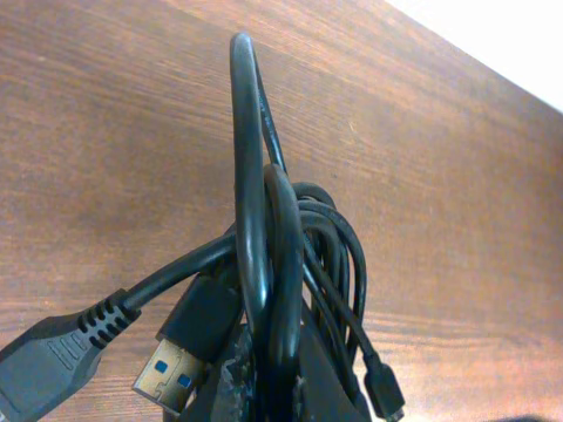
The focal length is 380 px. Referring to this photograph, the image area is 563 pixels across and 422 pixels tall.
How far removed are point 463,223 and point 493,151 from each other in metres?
0.151

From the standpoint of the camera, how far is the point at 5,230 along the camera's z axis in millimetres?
221

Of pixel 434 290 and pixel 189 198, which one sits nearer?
pixel 189 198

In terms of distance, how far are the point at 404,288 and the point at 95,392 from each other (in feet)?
0.945

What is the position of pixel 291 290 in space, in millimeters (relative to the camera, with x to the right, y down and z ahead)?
(2, 18, 85)

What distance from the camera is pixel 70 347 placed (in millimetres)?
114

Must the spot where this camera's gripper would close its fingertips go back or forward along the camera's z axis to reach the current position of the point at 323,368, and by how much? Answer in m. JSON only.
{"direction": "back", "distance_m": 0.025}

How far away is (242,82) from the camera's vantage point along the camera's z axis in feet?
0.326

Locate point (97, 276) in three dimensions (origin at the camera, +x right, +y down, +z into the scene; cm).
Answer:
(-11.7, 4.1, 24.1)

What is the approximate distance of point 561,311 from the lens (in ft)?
1.832

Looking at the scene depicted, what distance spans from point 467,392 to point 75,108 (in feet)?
1.499

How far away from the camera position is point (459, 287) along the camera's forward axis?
1.435 feet

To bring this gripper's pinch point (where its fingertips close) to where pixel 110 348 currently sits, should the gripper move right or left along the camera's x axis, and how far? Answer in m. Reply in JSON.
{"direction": "left", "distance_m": 0.106}

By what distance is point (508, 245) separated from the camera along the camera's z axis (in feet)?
1.693

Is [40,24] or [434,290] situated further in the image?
[434,290]

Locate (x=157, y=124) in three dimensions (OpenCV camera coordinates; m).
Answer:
(-0.093, -0.065, 0.285)

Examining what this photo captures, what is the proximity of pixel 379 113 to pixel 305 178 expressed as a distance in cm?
14.2

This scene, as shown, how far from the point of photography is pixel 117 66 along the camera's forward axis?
0.911ft

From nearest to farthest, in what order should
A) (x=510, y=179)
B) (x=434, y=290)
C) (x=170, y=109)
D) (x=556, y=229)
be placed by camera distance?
(x=170, y=109), (x=434, y=290), (x=510, y=179), (x=556, y=229)

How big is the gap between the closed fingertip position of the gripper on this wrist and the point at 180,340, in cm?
2.9

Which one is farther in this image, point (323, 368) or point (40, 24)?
point (40, 24)

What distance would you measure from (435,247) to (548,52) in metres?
0.386

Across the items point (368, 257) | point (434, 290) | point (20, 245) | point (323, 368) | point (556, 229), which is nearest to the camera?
point (323, 368)

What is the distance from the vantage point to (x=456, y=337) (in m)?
0.418

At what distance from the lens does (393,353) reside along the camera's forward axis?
1.185 feet

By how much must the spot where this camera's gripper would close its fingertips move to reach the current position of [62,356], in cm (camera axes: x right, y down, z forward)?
(-6.5, 1.0, 1.8)
